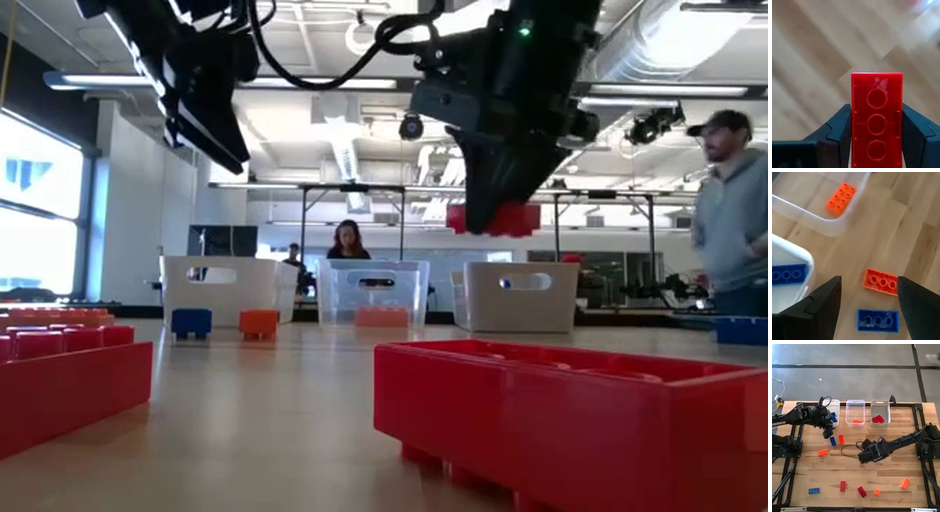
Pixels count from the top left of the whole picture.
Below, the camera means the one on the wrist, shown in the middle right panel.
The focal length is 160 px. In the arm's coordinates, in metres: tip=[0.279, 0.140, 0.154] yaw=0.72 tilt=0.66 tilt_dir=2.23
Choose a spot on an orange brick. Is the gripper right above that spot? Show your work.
Orange brick: pixel (881, 281)
Spot straight below the gripper: (859, 297)
Gap right in the image ≈ 0.037 m
Gap up in the image ≈ 0.026 m
Image right, in the arm's axes = (cos(yaw), sin(yaw)) = (cos(0.72), sin(0.72)) = (0.752, 0.659)
Image up, in the arm's axes = (-sin(yaw), cos(yaw)) = (-0.659, 0.752)
Move = gap right × image right + gap up × image up = 0.037 × (0.752, 0.659) + 0.026 × (-0.659, 0.752) = (0.011, 0.044) m
Goal = tip + move = (0.279, 0.140) + (0.011, 0.044) = (0.290, 0.184) m
Distance to move = √(0.011² + 0.044²) = 0.045 m
Lined up (within 0.02 m)? 0.045 ≥ 0.02, so no
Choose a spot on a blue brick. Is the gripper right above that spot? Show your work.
Blue brick: pixel (877, 320)
Spot straight below the gripper: (859, 297)
Gap right in the image ≈ 0.029 m
Gap up in the image ≈ -0.036 m
Image right, in the arm's axes = (cos(yaw), sin(yaw)) = (cos(0.72), sin(0.72)) = (0.752, 0.659)
Image up, in the arm's axes = (-sin(yaw), cos(yaw)) = (-0.659, 0.752)
Move = gap right × image right + gap up × image up = 0.029 × (0.752, 0.659) + (-0.036) × (-0.659, 0.752) = (0.046, -0.008) m
Goal = tip + move = (0.279, 0.140) + (0.046, -0.008) = (0.325, 0.132) m
Distance to move = √(0.046² + (-0.008)²) = 0.047 m
Lined up (within 0.02 m)? 0.047 ≥ 0.02, so no
